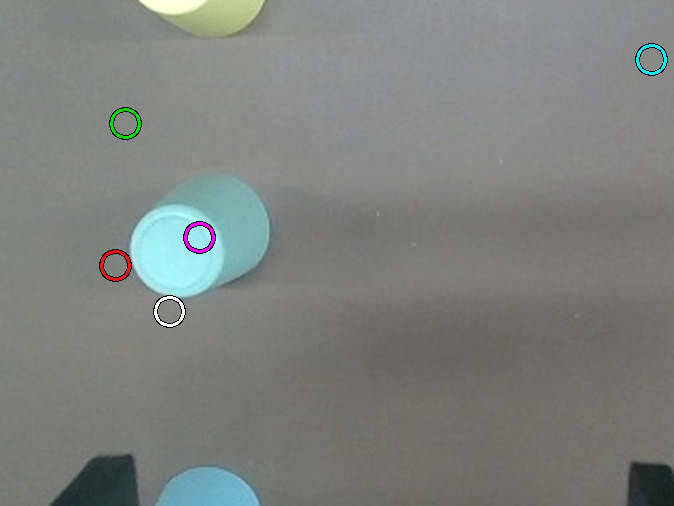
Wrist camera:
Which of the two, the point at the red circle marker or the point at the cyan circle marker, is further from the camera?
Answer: the point at the red circle marker
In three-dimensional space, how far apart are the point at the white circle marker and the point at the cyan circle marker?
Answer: 37.4 centimeters
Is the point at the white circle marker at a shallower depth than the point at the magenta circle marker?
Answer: no
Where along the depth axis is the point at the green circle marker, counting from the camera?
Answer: 58.3 centimeters
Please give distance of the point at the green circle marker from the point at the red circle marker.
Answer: 9.9 centimeters
